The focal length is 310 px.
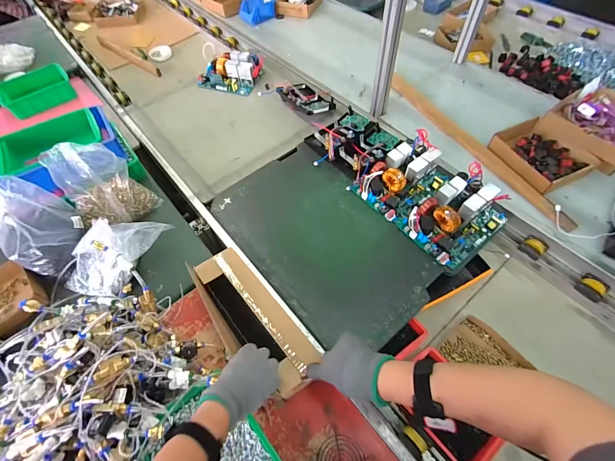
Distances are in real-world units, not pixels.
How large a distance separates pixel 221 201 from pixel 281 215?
0.177 metres

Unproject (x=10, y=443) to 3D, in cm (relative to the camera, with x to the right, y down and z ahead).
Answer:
(-44.8, 32.3, 46.3)

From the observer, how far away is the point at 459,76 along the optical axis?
1.098m

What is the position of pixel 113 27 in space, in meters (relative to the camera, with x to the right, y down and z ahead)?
(-0.998, -1.041, 1.573)

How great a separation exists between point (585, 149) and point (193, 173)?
1.094 m

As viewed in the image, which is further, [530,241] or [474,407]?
[530,241]

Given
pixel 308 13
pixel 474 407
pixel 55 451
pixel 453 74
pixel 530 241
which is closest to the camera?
pixel 474 407

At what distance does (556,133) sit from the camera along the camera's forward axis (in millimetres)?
873

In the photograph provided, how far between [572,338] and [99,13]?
238.1cm

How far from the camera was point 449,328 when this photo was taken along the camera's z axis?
28.22 inches

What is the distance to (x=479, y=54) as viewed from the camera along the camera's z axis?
4.228 feet

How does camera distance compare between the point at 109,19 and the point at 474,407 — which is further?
the point at 109,19

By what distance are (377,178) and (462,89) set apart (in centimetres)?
58.1

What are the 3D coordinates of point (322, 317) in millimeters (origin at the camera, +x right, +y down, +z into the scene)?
(34, 193, 681)

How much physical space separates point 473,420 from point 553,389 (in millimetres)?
88

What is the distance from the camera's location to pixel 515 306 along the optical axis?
0.814 m

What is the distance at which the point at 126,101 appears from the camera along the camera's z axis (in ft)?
3.839

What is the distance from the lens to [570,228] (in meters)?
0.751

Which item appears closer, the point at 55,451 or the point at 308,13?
the point at 55,451

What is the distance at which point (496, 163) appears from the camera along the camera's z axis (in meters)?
0.852

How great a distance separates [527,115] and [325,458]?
3.676 ft

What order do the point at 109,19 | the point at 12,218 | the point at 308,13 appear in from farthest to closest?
the point at 109,19, the point at 308,13, the point at 12,218

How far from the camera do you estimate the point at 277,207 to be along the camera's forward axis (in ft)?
2.798
